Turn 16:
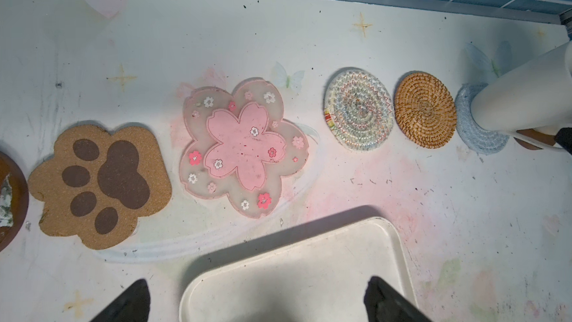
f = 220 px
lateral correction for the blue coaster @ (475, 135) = Right.
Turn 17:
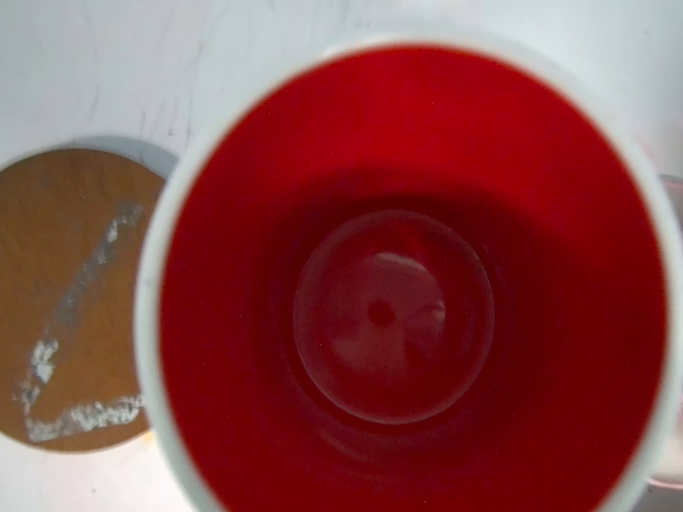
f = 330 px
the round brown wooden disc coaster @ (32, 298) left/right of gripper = Left.
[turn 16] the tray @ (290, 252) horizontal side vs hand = Right.
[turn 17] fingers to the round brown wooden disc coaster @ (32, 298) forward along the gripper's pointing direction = 5.5 centimetres.
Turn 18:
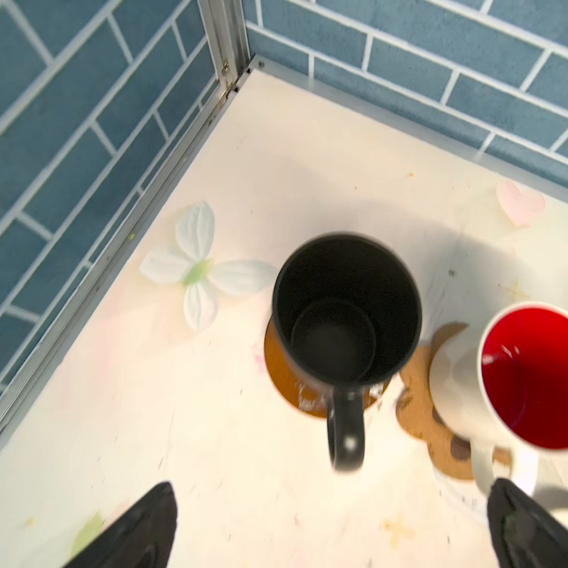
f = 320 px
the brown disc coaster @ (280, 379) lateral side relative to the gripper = Left.
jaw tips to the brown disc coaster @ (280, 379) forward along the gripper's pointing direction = 14.6 centimetres.
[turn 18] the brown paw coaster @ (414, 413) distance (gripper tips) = 17.8 centimetres.
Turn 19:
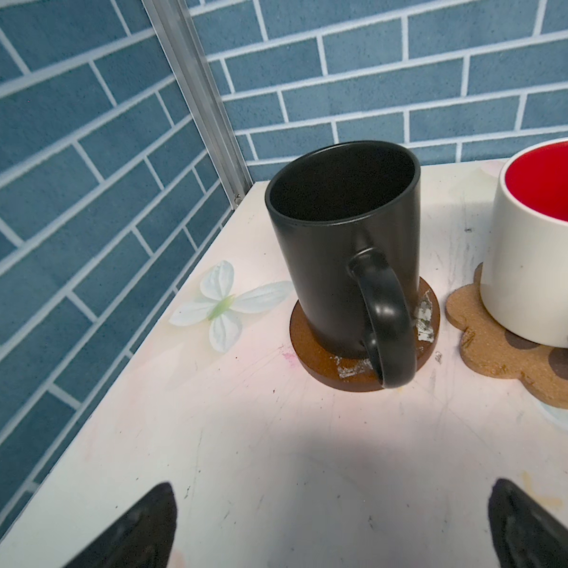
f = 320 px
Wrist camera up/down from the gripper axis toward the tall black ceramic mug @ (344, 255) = Up.
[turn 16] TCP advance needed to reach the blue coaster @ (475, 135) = 25.6 centimetres.
